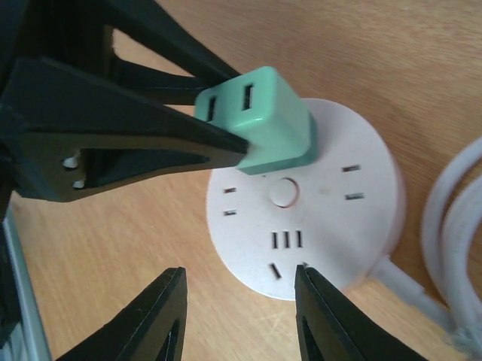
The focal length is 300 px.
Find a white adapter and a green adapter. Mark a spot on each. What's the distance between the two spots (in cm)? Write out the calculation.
White adapter: at (328, 214), depth ≈ 12.8 cm
Green adapter: at (254, 105), depth ≈ 10.9 cm
Difference in the image plane ≈ 5.4 cm
Depth difference = 12.8 - 10.9 = 1.9 cm
Total distance = √(difference in the image plane² + depth difference²) = √(5.4² + 1.9²) = 5.7 cm
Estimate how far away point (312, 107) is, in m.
0.15
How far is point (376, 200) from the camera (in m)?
0.12
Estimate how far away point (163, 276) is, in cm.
8.3
